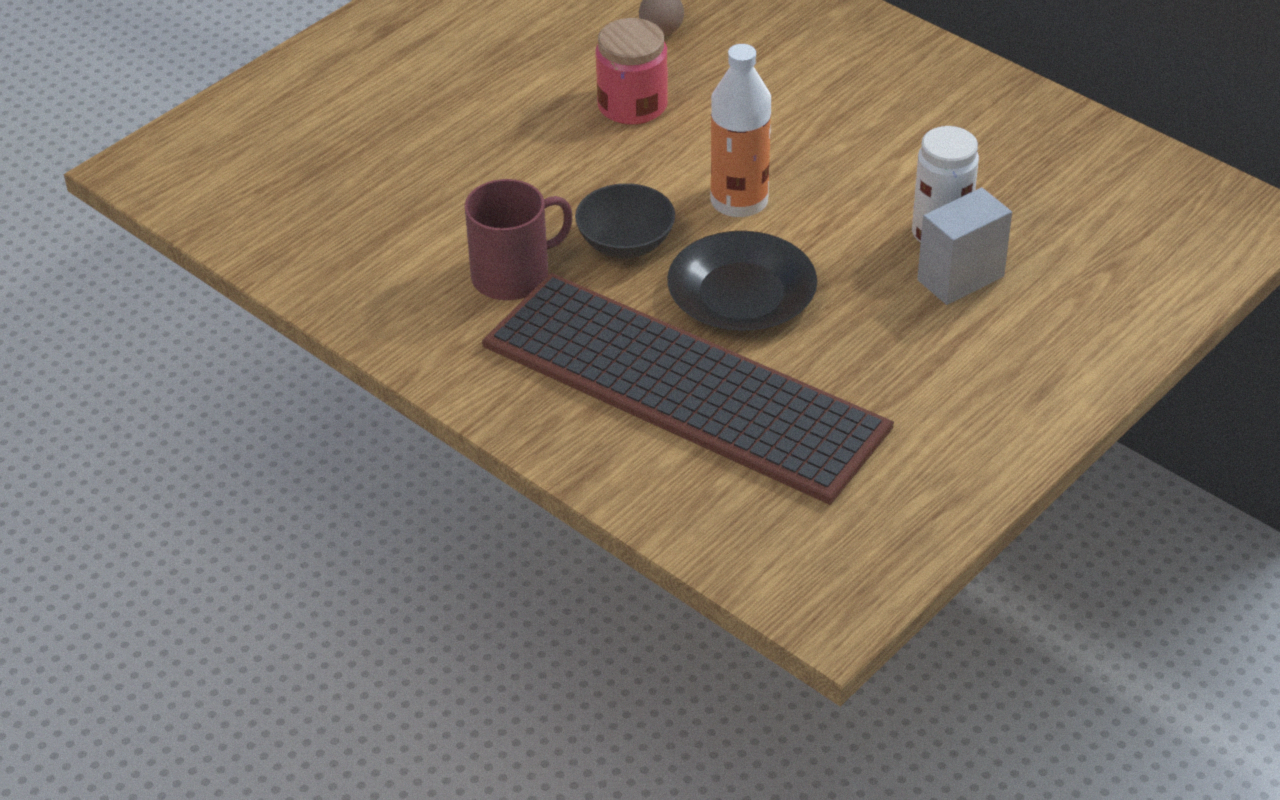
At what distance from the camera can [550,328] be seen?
99.37 inches

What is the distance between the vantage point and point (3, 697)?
305.1 centimetres

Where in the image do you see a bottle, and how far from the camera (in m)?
(740,137), 2.597 m

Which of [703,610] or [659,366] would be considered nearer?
[703,610]

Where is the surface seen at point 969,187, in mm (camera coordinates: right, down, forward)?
(363, -234, 2573)

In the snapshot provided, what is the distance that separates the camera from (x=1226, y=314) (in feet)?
8.361

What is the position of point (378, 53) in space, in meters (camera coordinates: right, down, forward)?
(-0.326, -0.432, 2.913)

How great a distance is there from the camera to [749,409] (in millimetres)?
2431

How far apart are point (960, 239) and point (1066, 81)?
621mm

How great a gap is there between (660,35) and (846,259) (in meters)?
0.368

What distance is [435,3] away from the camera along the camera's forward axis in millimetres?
2988

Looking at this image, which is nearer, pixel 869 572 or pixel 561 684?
pixel 869 572

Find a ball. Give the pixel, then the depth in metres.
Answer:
(663,14), 2.889 metres

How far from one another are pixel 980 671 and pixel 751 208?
76.1cm

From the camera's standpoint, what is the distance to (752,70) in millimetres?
2566

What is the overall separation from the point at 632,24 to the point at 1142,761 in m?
1.122

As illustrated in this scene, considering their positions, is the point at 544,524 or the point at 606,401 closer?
the point at 606,401

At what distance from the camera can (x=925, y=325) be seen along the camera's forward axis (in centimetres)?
254.3

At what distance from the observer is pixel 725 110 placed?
258.0 centimetres
